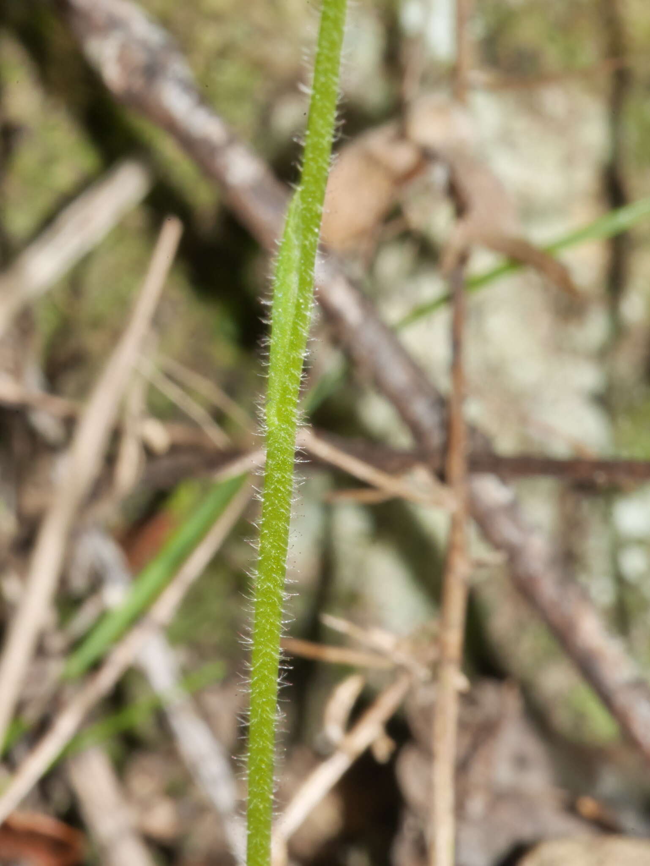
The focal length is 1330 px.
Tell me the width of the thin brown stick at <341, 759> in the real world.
0.2 cm

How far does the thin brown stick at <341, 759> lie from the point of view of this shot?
13.6 cm

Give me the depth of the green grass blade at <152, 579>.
15.0 cm

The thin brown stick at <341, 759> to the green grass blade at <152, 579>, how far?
3.0 cm

